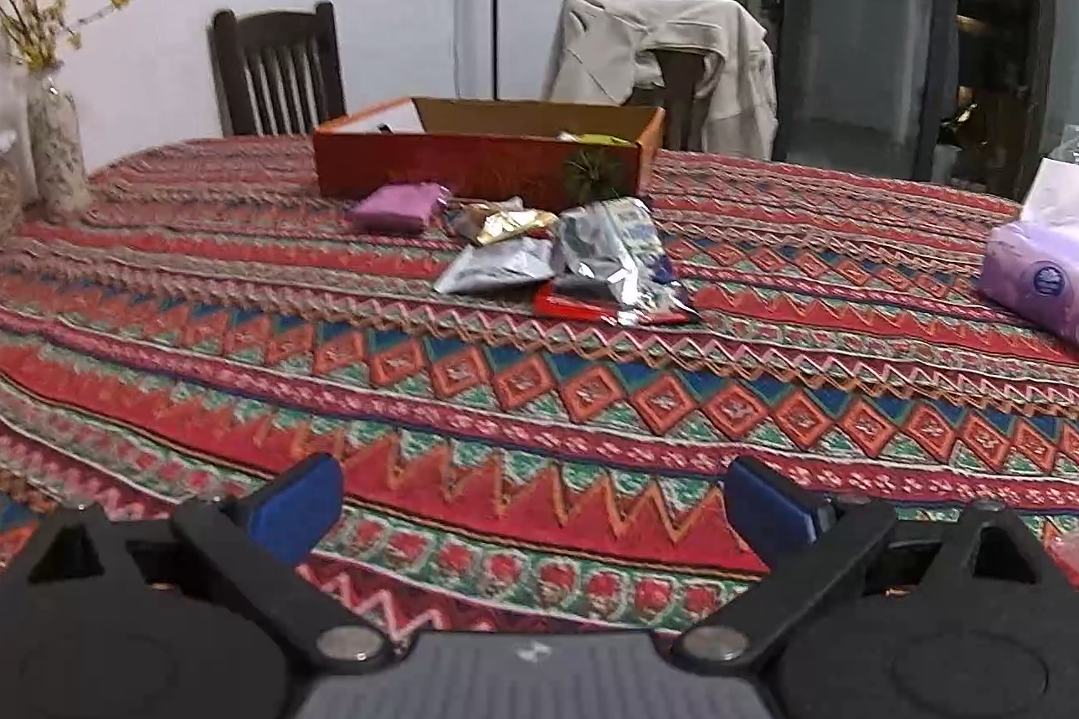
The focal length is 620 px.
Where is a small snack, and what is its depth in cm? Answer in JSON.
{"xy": [397, 210], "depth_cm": 50.9}
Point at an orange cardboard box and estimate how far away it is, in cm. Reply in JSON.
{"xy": [471, 146], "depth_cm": 54.1}
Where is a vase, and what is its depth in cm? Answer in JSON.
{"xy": [53, 115], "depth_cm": 55.5}
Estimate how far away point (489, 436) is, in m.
0.279
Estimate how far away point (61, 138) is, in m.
0.573
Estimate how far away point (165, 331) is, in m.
0.359
